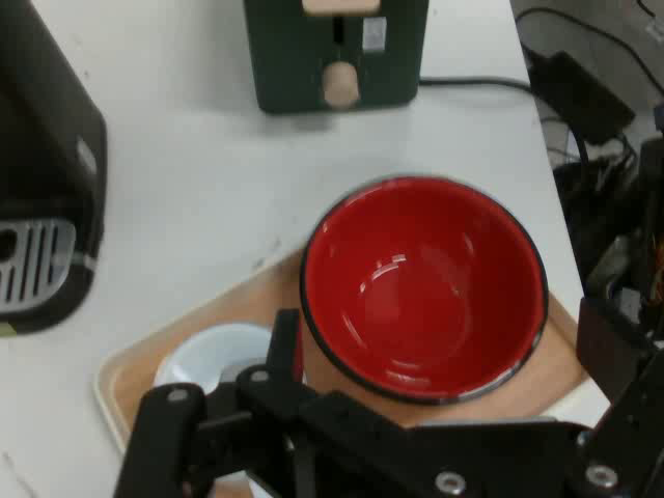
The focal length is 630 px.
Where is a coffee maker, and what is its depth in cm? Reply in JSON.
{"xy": [48, 187], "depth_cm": 44.4}
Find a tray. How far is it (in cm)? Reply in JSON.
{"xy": [129, 374], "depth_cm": 43.3}
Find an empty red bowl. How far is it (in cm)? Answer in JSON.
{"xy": [422, 285], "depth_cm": 45.1}
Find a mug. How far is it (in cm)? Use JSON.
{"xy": [212, 358], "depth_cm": 41.3}
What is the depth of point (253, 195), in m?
0.50
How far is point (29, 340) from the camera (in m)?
0.44
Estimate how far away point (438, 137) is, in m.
0.52
